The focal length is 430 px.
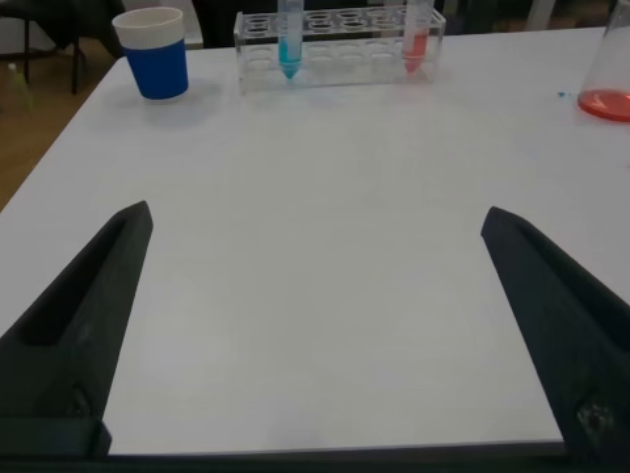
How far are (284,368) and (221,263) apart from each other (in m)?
0.097

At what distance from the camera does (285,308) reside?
27.7 centimetres

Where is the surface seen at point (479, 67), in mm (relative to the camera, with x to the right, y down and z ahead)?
(209, -216, 557)

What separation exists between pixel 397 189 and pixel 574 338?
28.4 cm

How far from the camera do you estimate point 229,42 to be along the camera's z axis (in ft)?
2.915

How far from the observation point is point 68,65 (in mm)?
2484

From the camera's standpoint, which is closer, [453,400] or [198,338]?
[453,400]

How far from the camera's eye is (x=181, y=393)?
23.2 centimetres

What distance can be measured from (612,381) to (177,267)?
10.53 inches

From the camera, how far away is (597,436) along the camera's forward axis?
86mm

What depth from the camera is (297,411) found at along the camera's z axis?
227 mm

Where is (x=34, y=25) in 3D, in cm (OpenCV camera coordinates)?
(-174.7, -131.6, 247.7)

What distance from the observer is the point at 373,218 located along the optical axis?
1.122 feet

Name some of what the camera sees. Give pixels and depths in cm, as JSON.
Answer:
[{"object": "blue-pigment tube", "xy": [290, 37], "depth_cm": 47.1}]

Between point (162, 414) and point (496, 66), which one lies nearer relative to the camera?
point (162, 414)

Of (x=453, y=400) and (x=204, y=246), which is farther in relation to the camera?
(x=204, y=246)

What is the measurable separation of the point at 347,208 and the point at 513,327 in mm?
149

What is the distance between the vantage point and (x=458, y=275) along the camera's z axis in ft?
0.982
